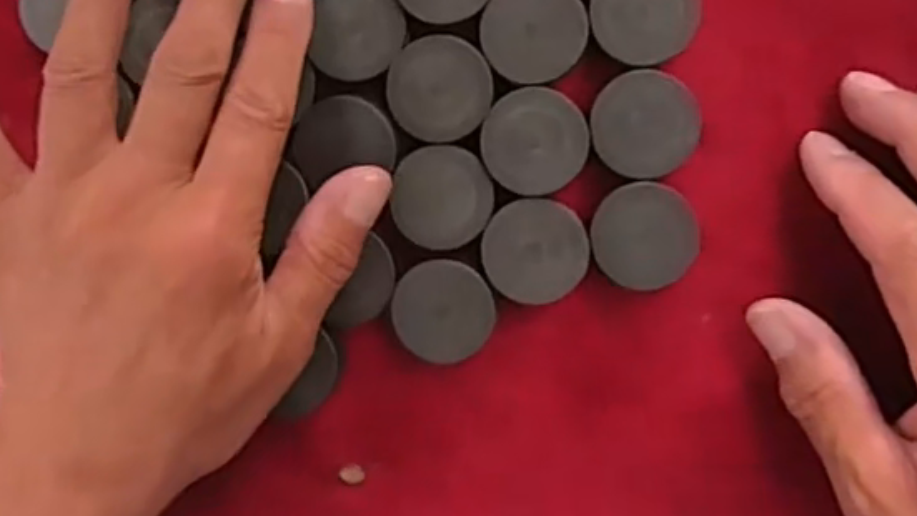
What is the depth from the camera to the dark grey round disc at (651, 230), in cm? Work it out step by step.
Opposite edges: (589, 237), (700, 237)
Actual span parallel to the image plane ~ 3.4 cm
Span in the image = 700 - 589 = 111 px
Focal length ~ 950 px
Distance from the camera = focal length * actual span / span in the image = 950 * 3.4 / 111 = 29.1 cm
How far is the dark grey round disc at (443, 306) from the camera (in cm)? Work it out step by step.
Opposite edges: (389, 312), (497, 313)
Actual span parallel to the image plane ~ 3.4 cm
Span in the image = sqrt((497 - 389)**2 + (313 - 312)**2) = 108 px
Distance from the camera = focal length * actual span / span in the image = 950 * 3.4 / 108 = 29.9 cm
